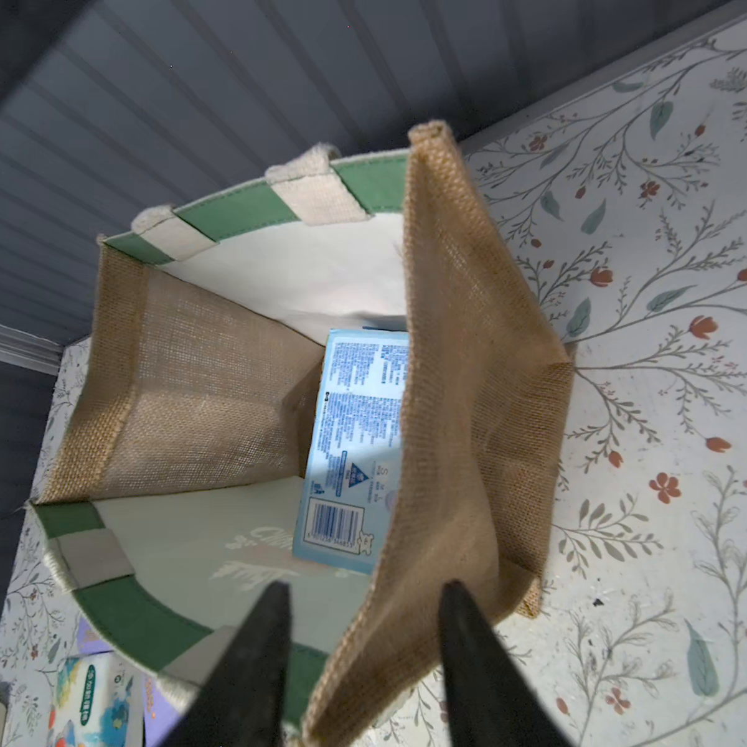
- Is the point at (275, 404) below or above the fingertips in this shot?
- Above.
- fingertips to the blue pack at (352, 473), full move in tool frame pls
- Left 0.012 meters / down 0.076 meters / forward 0.134 meters.
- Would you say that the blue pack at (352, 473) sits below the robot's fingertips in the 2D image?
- No.
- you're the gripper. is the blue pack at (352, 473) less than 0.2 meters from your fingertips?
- Yes.
